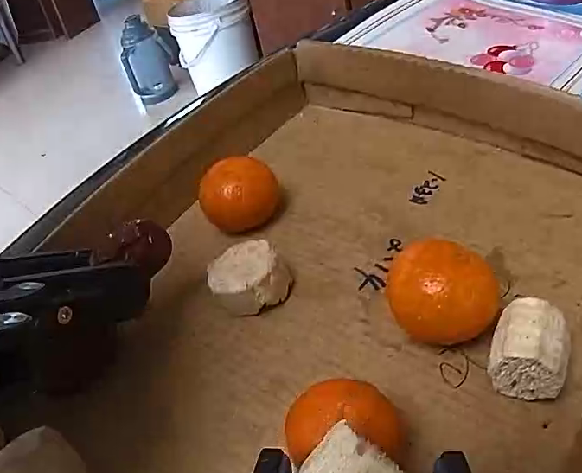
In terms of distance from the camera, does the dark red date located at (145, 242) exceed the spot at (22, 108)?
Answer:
no
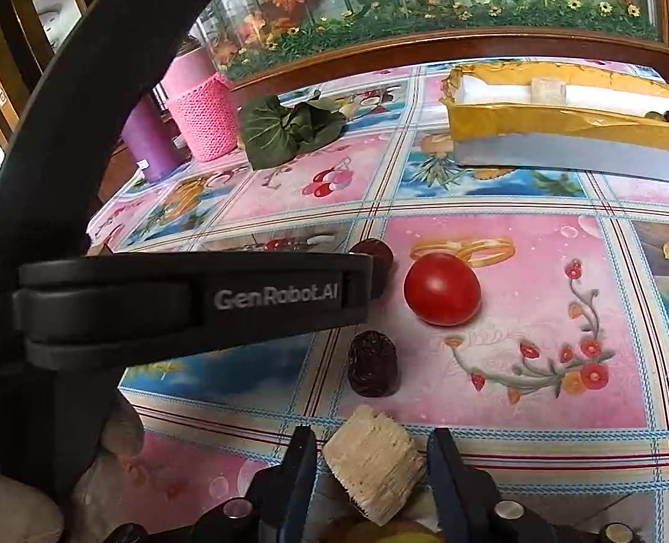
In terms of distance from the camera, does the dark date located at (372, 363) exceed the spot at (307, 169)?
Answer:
no
